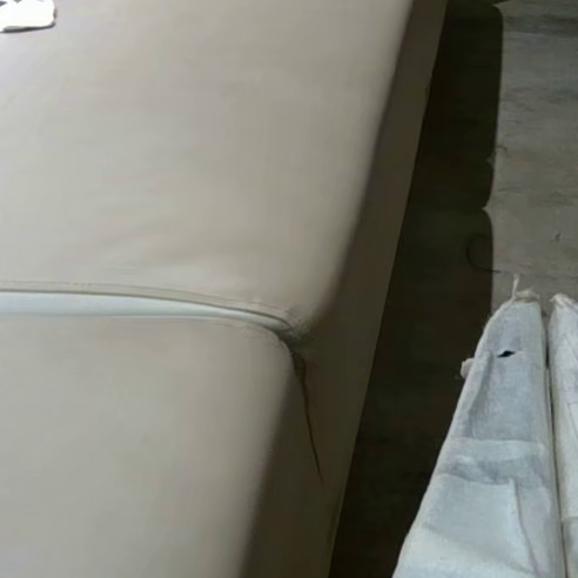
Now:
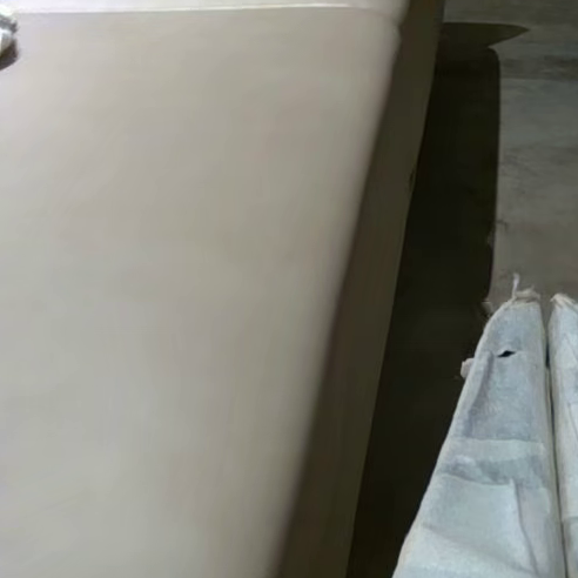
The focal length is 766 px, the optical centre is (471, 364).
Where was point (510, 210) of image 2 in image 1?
[508, 138]
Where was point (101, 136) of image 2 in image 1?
[193, 4]
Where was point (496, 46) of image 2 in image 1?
[500, 5]
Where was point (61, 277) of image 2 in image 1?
[178, 87]
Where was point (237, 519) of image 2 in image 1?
[320, 224]
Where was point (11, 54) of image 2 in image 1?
out of view
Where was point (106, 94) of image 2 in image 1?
out of view
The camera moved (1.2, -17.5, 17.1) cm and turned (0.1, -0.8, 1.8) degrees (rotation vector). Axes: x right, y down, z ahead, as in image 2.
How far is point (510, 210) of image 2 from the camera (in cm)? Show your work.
Match in image 1: (508, 138)
Lens distortion: small
Corrected for the turn = (508, 138) rotated by (-0.1, 0.8, -1.8) degrees = (512, 138)
Shift in y = 138 − 210 = -72 px
Pixels from centre = 138 − 364 = -226 px
Depth = (focal length × move down − pixels from centre × move ahead) / shift = (766 × (-17.5) − (-226) × 17.1) / (-72) = (-13405 − (-3864.6)) / (-72) = -9540.4 / (-72) = 132.5 cm
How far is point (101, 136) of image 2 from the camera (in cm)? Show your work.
Match in image 1: (193, 4)
Lens distortion: small
Corrected for the turn = (193, 4) rotated by (-0.1, 0.8, -1.8) degrees = (194, 16)
Shift in y = 16 − 136 = -120 px
Pixels from centre = 16 − 364 = -348 px
Depth = (focal length × move down − pixels from centre × move ahead) / shift = (766 × (-17.5) − (-348) × 17.1) / (-120) = (-13405 − (-5950.8)) / (-120) = -7454.2 / (-120) = 62.1 cm
